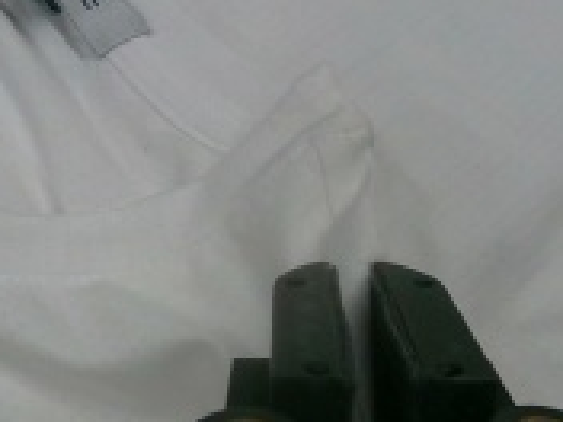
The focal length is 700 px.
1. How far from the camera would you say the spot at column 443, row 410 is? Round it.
7 cm.
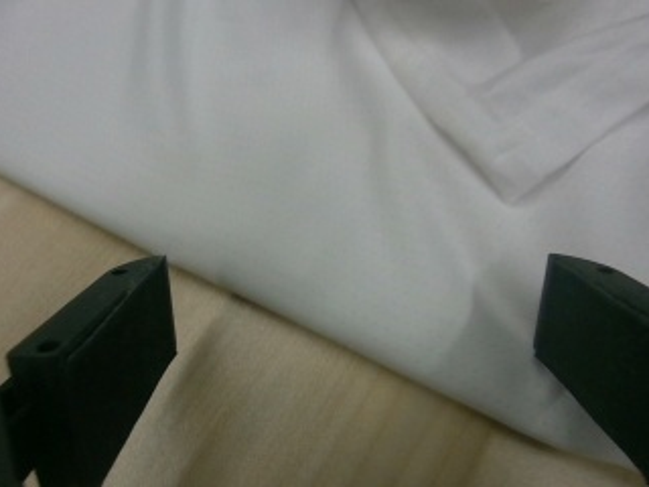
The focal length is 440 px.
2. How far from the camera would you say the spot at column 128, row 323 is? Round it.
7 cm.
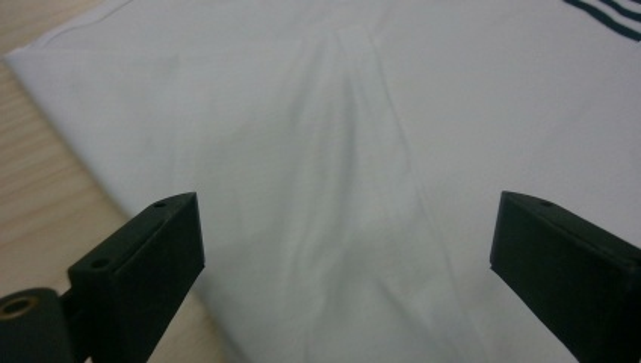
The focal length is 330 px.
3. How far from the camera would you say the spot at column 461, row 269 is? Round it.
13 cm.
